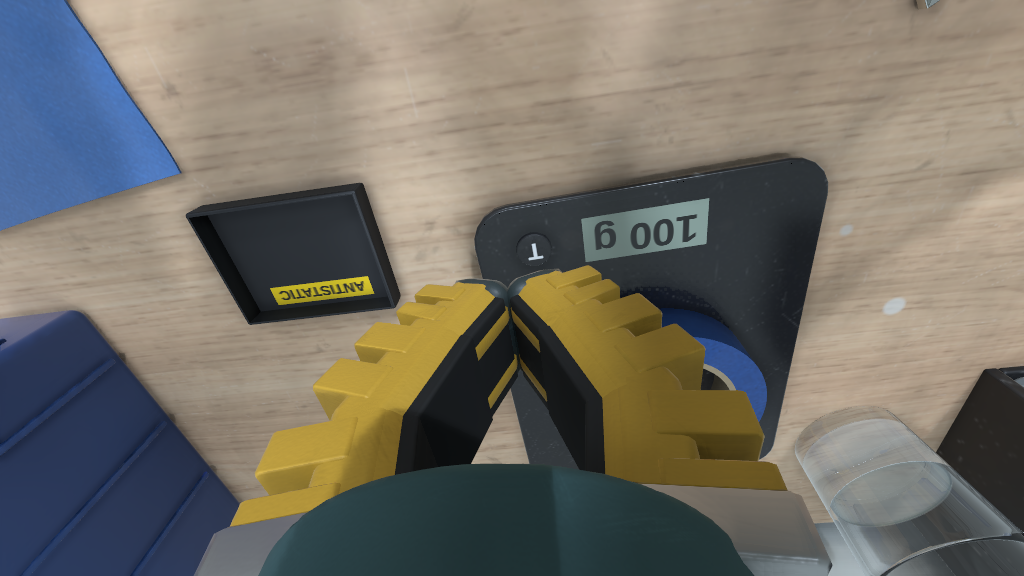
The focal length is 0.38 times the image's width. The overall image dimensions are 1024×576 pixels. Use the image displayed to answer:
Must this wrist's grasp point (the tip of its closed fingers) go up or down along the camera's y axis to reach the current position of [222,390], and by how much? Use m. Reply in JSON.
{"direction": "down", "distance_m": 0.057}

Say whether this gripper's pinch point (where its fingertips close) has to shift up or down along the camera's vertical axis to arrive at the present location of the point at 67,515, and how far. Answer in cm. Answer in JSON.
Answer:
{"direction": "down", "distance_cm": 11.4}

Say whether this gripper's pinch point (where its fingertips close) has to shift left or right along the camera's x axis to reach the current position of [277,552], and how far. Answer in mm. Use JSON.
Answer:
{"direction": "left", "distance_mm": 27}

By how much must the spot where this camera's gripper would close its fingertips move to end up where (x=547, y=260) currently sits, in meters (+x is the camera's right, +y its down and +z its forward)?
(0.018, -0.029, 0.097)

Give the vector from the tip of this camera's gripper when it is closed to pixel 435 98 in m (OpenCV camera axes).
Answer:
(-0.036, -0.102, 0.074)

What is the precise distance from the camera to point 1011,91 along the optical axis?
18.7 centimetres

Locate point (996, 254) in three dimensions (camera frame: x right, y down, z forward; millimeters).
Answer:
(266, -18, 228)

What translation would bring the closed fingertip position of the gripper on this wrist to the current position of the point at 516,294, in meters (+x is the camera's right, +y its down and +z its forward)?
(0.001, -0.013, -0.007)

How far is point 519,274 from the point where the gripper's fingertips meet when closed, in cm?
10.4

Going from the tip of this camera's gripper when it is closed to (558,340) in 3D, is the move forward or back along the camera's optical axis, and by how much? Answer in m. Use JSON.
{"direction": "back", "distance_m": 0.026}

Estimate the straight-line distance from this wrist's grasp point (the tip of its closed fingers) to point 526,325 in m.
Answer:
0.01

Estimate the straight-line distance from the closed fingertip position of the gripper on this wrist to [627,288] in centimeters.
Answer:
12.2

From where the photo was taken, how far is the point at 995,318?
0.25 m

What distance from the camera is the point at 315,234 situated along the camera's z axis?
0.23 m

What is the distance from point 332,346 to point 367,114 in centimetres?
14.8

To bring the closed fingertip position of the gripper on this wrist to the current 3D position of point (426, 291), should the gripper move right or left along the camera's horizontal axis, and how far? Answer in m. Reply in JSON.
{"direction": "left", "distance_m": 0.024}

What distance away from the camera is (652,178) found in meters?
0.21

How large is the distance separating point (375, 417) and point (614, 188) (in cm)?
15.7

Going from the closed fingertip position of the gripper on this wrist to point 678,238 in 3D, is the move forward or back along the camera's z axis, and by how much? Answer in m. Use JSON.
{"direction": "forward", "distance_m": 0.089}

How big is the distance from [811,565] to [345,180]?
22.1 centimetres
